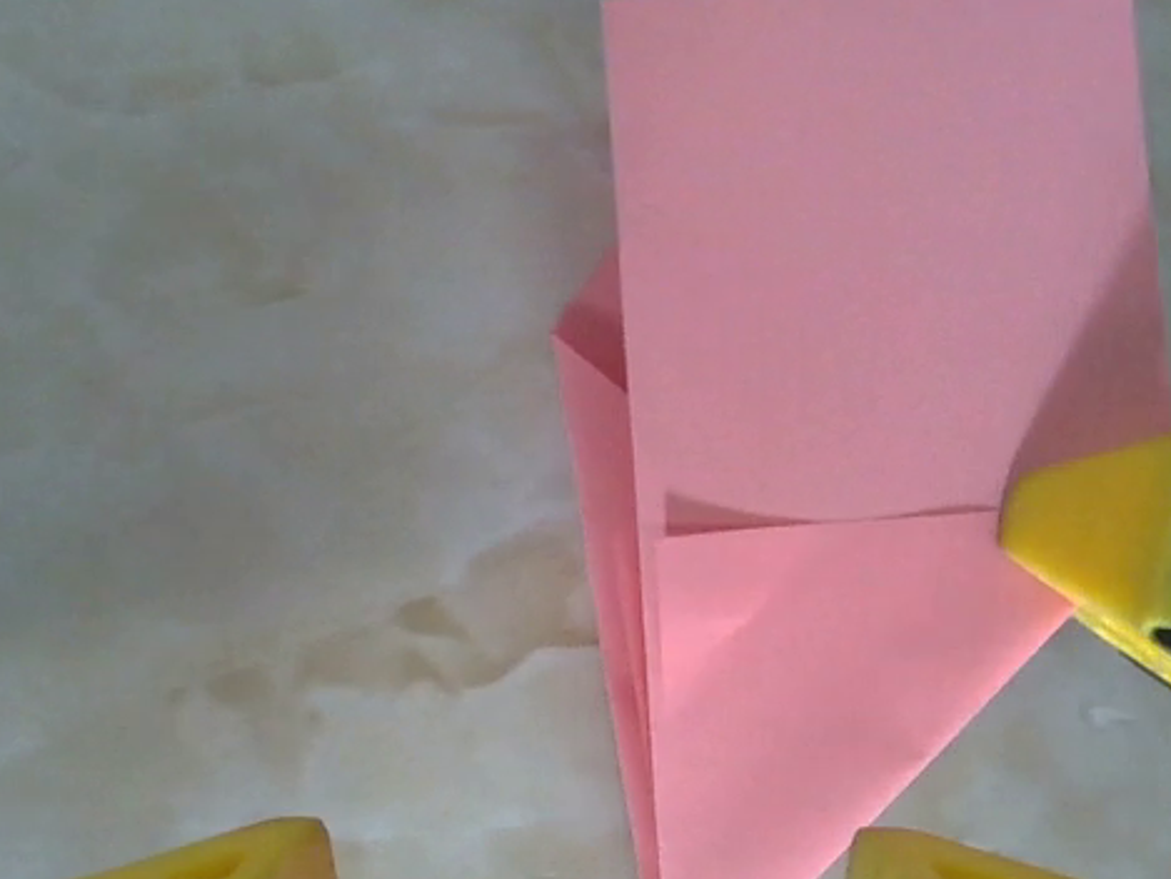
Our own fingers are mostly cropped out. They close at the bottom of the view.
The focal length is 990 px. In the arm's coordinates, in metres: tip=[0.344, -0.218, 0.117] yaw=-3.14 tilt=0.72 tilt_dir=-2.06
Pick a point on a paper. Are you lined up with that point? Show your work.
Paper: pixel (850, 408)
Going straight down, the gripper lands at: (384, 774)
Error right in the picture ≈ 0.071 m
Error up in the picture ≈ 0.068 m
Picture right, in the arm's axes = (cos(yaw), sin(yaw)) = (cos(-3.14), sin(-3.14)) = (-1.000, -0.002)
Picture up, in the arm's axes = (-sin(yaw), cos(yaw)) = (0.002, -1.000)
Move = error right × picture right + error up × picture up = 0.071 × (-1.000, -0.002) + 0.068 × (0.002, -1.000) = (-0.071, -0.068) m
Goal = tip + move = (0.344, -0.218) + (-0.071, -0.068) = (0.273, -0.286) m
Distance to move = √((-0.071)² + (-0.068)²) = 0.098 m
Lined up (within 0.02 m)? 0.098 ≥ 0.02, so no
